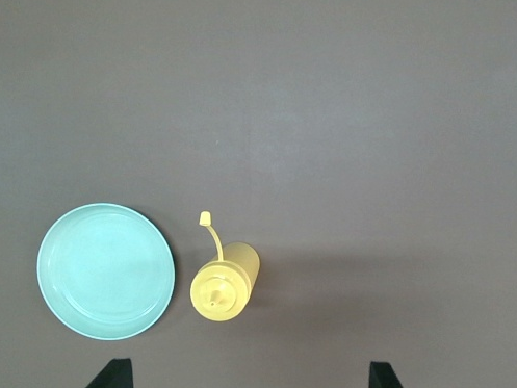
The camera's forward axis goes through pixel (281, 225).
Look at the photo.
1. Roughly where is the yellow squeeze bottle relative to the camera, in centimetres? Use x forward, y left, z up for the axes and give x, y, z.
(41.6, 6.1, -6.2)
